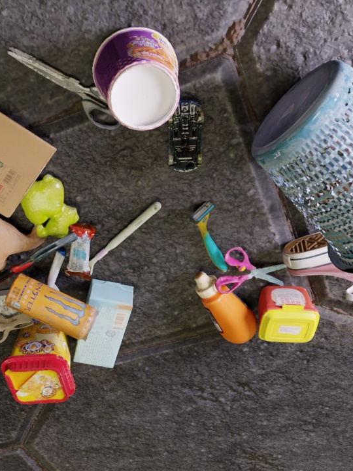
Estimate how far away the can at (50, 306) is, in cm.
97.0
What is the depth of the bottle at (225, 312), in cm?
100.8
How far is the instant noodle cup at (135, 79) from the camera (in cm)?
72.8
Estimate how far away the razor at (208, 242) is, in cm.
93.7
